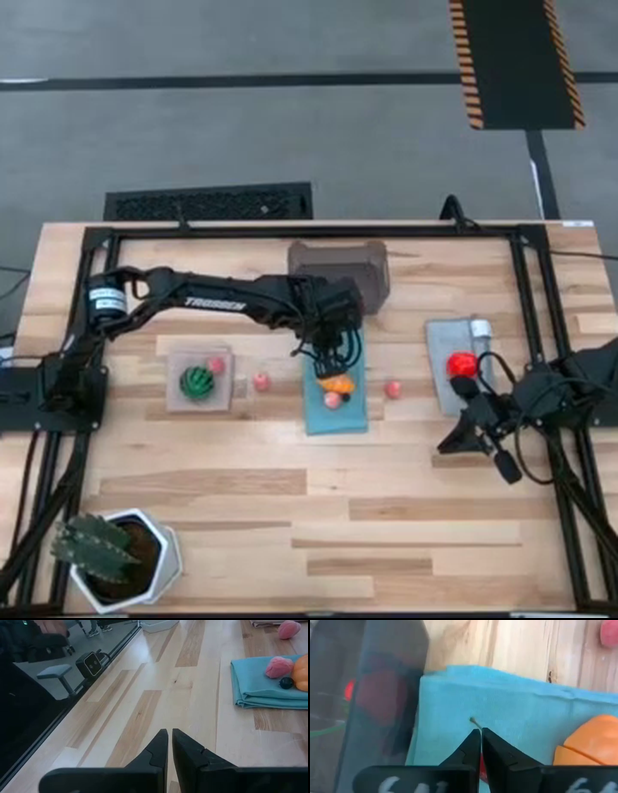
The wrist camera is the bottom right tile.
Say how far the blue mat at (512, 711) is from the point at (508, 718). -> 6 millimetres
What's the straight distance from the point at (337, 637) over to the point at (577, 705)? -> 231 millimetres
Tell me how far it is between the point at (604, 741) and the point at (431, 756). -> 115 millimetres
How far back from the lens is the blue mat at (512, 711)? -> 122 millimetres
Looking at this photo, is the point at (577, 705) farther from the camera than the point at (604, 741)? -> yes
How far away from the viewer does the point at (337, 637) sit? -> 157 millimetres
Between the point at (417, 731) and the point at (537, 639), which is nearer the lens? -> the point at (417, 731)
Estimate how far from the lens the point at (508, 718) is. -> 123 millimetres
